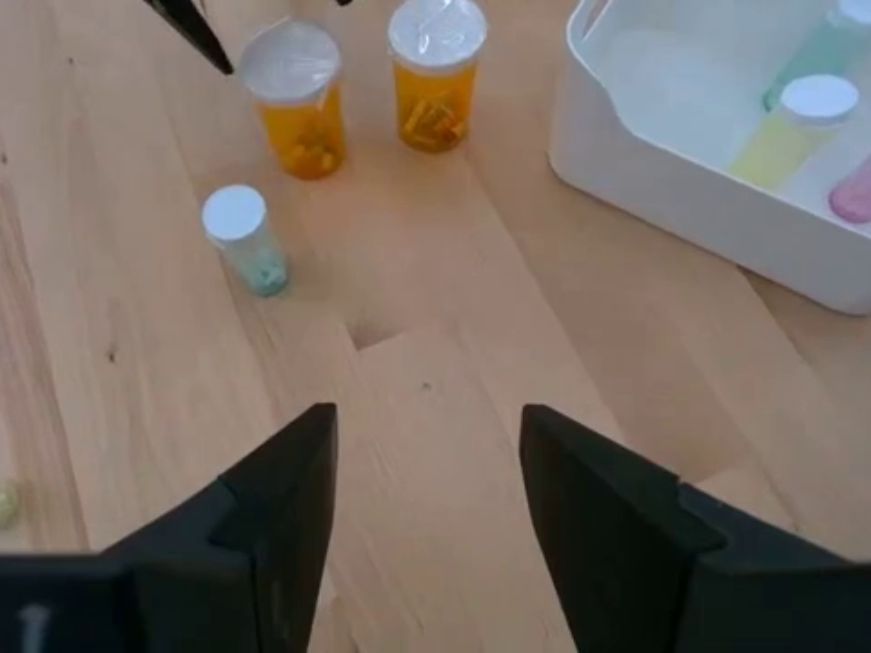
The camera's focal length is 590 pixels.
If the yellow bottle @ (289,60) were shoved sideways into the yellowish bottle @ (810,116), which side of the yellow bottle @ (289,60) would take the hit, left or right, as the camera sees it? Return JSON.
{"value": "right"}
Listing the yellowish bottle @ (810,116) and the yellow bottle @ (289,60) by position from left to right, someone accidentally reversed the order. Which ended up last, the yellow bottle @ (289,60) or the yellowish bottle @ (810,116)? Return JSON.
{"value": "the yellow bottle"}
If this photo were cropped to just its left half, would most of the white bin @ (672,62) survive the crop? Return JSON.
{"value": "no"}
